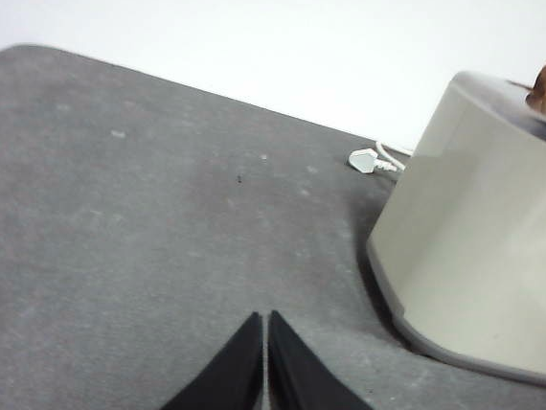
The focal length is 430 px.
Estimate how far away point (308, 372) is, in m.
0.086
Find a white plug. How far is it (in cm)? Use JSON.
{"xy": [363, 160], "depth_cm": 61.5}
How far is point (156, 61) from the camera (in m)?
0.693
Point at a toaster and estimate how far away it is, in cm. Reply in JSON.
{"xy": [473, 229], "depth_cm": 27.4}
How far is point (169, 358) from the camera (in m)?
0.262
